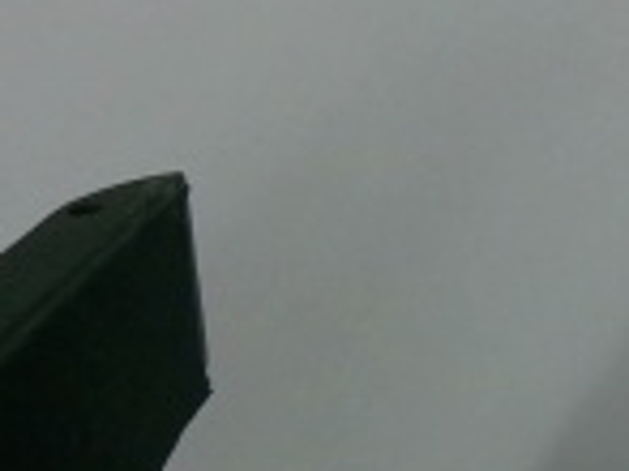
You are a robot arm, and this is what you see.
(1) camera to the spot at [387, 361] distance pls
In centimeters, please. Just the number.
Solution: 17.6
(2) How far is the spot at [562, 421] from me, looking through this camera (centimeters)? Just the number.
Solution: 16.0
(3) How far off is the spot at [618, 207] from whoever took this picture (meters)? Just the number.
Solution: 0.177
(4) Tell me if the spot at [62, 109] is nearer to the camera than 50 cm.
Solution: yes
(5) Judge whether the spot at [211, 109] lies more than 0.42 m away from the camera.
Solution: no
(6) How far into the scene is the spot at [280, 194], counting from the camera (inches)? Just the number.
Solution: 7.9
